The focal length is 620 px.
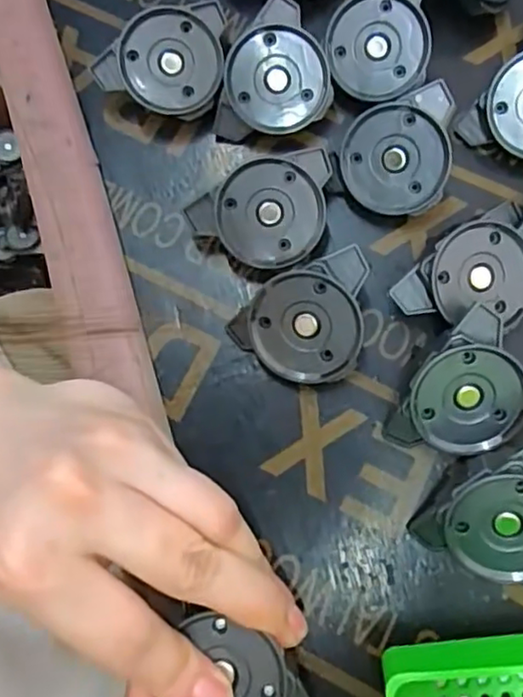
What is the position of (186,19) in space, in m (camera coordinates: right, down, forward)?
(-0.030, -0.138, 0.248)

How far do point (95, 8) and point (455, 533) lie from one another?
0.897ft

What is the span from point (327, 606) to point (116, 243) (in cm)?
16.3

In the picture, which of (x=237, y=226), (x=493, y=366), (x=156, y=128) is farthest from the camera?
(x=156, y=128)

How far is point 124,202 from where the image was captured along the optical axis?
0.873 feet

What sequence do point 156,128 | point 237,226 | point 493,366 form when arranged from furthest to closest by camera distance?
point 156,128 > point 237,226 > point 493,366

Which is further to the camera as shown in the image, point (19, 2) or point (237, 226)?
point (19, 2)

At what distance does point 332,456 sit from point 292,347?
0.045 metres

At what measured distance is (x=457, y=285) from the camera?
229 mm

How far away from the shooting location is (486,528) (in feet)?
0.721

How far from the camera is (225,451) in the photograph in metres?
0.249

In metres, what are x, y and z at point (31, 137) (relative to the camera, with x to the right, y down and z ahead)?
(-0.099, -0.094, 0.269)

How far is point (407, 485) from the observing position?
0.241m

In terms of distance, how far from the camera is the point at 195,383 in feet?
0.832

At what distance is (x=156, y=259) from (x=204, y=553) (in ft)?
0.392

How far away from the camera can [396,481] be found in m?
0.241

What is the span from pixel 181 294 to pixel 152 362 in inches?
1.17

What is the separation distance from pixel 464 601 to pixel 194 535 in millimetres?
106

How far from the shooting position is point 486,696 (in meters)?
0.218

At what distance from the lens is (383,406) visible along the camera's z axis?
245 mm

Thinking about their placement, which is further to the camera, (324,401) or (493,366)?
(324,401)

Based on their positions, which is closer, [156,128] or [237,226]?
[237,226]

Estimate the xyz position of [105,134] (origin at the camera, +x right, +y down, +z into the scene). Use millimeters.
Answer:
(-68, -96, 271)
